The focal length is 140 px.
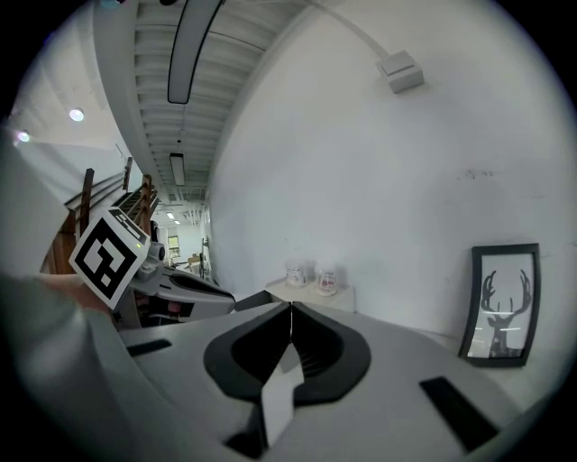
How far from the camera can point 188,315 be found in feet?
0.381

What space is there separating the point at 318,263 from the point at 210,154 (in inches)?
102.78

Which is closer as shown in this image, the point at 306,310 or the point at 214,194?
the point at 306,310

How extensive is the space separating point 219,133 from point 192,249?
342.0 cm

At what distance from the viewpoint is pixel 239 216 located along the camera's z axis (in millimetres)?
1005

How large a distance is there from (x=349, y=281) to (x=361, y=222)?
162 millimetres

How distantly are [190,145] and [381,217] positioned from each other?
259.3cm

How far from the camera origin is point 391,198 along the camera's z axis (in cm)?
24.8

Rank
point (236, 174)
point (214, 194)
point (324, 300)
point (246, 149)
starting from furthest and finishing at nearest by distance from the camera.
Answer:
point (214, 194)
point (236, 174)
point (246, 149)
point (324, 300)

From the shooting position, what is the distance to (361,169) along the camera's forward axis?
0.955 ft

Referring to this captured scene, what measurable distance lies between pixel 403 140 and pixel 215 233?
2.338 meters

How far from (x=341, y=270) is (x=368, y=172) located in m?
0.263

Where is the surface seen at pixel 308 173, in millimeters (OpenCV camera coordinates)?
(60, -195, 426)

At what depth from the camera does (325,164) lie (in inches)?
14.69

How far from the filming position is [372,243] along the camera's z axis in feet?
0.955

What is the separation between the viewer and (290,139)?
1.569ft

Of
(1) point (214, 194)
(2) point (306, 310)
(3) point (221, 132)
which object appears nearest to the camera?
(2) point (306, 310)

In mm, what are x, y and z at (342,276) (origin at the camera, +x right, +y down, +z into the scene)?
(146, 124, 364)

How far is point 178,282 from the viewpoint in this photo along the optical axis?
0.481 feet

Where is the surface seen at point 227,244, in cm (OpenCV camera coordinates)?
(-68.0, 12.2, 139.9)

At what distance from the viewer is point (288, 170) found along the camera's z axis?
508 mm

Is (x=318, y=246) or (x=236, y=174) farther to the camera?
(x=236, y=174)

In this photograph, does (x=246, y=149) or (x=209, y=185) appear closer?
(x=246, y=149)
